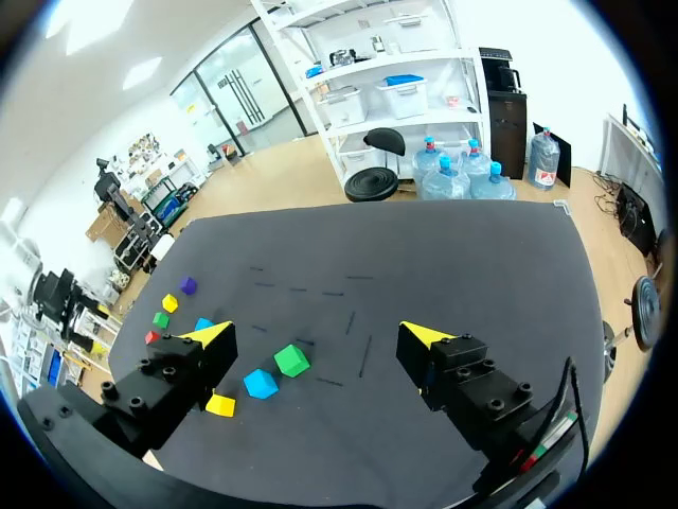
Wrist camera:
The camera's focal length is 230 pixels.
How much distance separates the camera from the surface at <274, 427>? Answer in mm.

Roughly 218 millimetres from the viewpoint.

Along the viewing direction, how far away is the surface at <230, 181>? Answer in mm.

3335 millimetres from the camera.

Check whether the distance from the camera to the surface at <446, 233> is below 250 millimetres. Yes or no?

No

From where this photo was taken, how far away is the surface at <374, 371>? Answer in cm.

Around 23.6 centimetres.

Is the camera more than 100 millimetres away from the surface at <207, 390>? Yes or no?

No

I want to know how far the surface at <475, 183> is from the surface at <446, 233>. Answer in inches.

Straight line: 32.5 inches.

